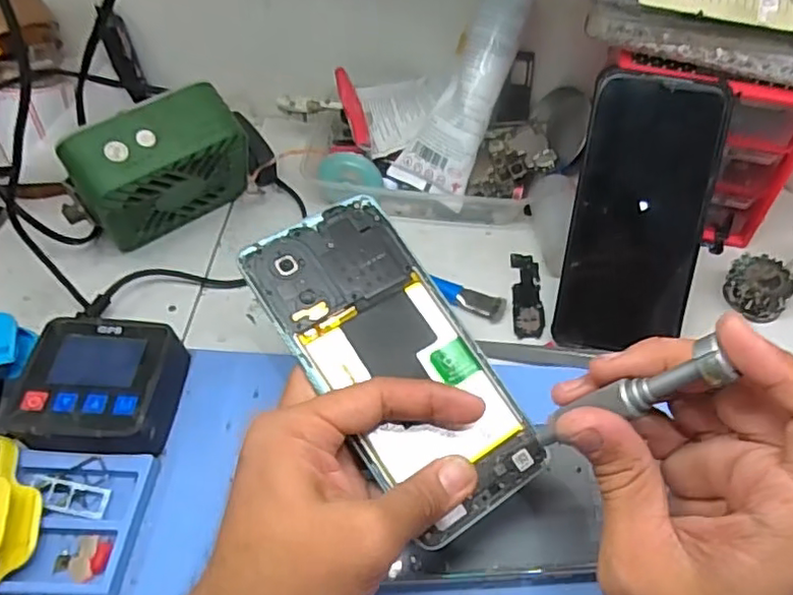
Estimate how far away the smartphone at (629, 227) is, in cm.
37.8
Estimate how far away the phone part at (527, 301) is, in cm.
42.4
